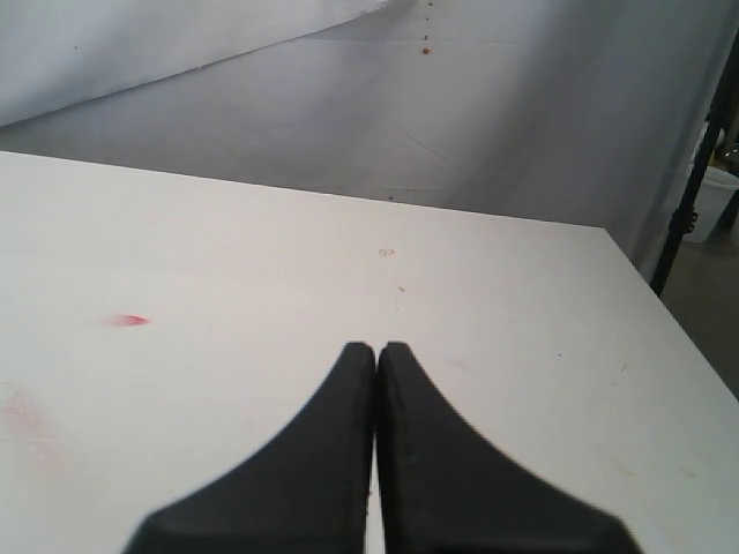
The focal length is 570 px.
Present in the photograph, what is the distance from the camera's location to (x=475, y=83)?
928mm

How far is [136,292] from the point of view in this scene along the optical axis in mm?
474

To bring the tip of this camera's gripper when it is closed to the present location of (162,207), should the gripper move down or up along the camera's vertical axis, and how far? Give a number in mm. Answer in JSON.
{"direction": "up", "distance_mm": 84}

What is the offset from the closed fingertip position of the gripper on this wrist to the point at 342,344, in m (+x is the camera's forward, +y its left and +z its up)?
(0.332, 0.022, -0.038)

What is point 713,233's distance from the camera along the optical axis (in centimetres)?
270.2

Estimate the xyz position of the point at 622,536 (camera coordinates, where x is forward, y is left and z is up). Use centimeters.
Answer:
(5.3, -2.4, -2.6)

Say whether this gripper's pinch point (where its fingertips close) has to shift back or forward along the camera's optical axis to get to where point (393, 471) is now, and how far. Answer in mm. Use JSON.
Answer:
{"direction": "back", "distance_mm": 39}

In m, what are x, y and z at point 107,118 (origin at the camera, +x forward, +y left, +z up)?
(0.945, 0.428, 0.224)

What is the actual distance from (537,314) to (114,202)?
1.458 ft

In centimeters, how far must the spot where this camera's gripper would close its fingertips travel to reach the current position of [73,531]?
25.2

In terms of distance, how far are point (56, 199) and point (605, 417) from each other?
553mm

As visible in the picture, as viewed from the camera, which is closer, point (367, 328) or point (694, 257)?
point (367, 328)

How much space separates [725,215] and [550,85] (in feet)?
7.46

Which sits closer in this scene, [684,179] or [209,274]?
[209,274]

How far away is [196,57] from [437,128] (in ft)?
1.32

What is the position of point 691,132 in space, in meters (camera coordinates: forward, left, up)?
(0.969, -0.544, 0.206)

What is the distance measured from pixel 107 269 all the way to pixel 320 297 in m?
0.18

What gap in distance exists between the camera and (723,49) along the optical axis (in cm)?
90.7

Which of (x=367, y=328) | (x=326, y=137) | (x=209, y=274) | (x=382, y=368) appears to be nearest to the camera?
(x=382, y=368)

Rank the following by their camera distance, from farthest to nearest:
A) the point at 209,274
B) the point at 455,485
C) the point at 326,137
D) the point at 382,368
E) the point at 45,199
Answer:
the point at 326,137
the point at 45,199
the point at 209,274
the point at 382,368
the point at 455,485

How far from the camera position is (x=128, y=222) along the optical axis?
572mm

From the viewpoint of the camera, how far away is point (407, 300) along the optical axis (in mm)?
518

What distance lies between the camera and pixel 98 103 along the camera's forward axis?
0.93m

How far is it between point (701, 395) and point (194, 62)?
814 mm

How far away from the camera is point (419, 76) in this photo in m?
0.92

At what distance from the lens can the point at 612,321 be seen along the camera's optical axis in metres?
0.53

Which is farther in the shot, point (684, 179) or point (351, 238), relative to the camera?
point (684, 179)
